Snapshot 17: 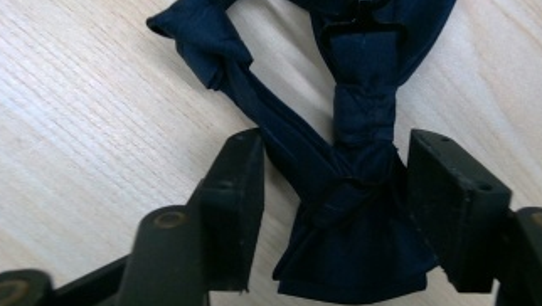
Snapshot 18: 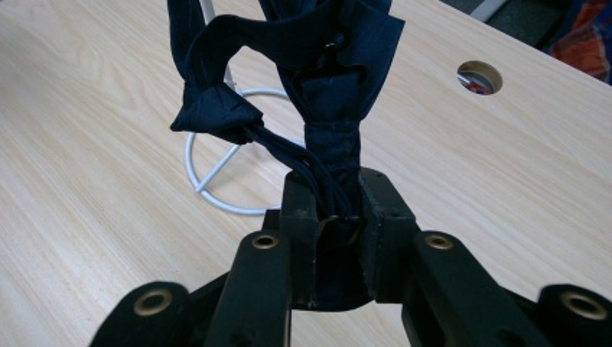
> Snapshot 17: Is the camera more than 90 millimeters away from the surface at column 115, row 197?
yes
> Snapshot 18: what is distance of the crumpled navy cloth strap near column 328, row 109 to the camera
86 millimeters
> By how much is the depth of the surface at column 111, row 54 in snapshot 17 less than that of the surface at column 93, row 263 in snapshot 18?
145 millimeters
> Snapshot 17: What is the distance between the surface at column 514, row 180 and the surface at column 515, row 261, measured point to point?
77 millimeters
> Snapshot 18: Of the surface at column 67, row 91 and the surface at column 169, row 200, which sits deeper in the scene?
the surface at column 67, row 91
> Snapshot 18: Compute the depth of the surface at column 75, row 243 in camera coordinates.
263 millimeters
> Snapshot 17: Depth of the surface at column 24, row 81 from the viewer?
111 millimeters
